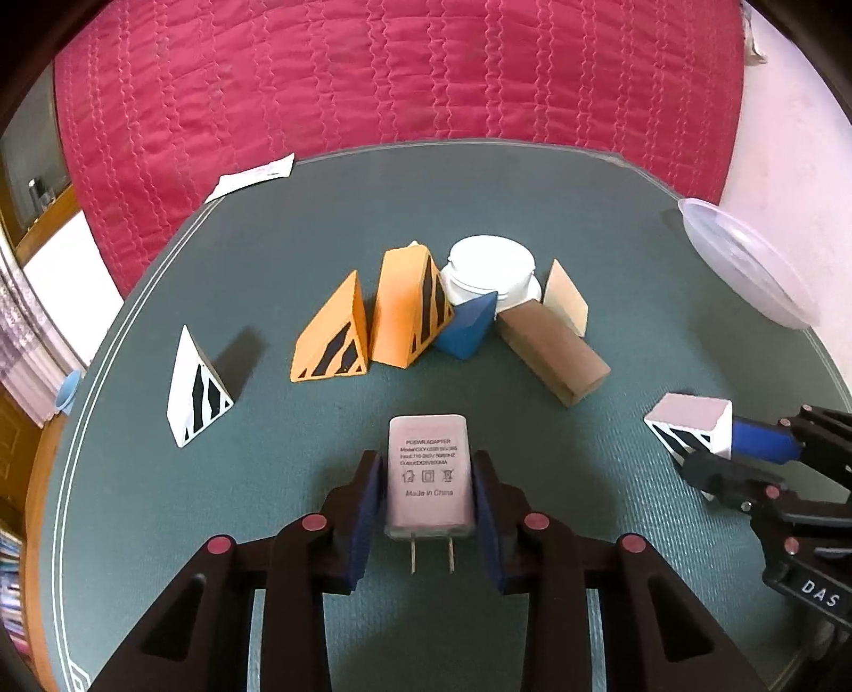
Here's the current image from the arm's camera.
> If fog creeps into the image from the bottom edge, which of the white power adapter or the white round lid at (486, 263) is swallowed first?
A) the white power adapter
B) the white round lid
A)
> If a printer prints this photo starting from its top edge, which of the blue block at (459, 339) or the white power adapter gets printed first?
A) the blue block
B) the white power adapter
A)
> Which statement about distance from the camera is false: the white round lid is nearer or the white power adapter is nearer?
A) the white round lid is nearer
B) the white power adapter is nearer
A)
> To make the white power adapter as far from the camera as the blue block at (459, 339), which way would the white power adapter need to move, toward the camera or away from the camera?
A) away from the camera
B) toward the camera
A)
